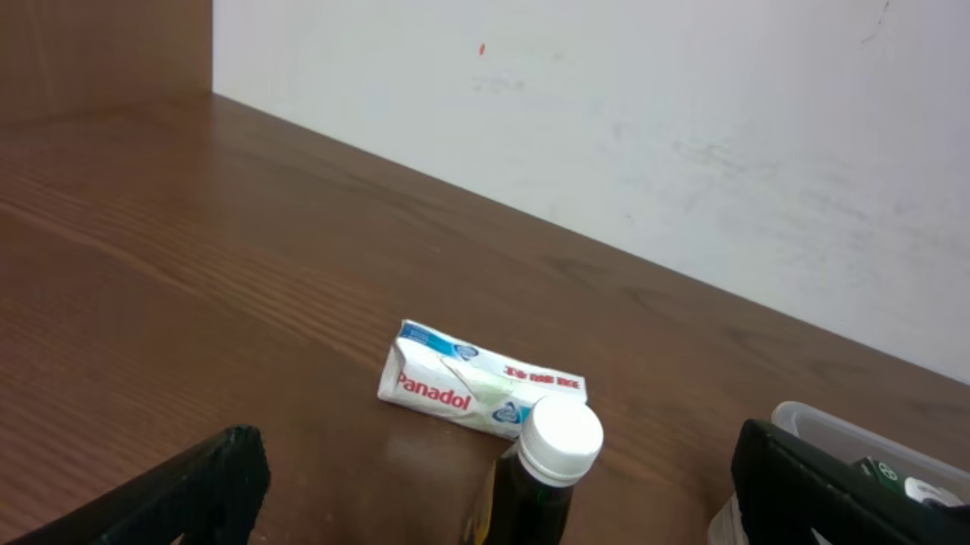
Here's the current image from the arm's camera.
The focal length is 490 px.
Question: gripper has to go right for the white cap? (Y/N)
Answer: Y.

Question: How deep is the white cap relative to the fingertips, in the gripper's pointing direction, in inches? Tell me briefly.
Answer: Estimated 2.6 inches.

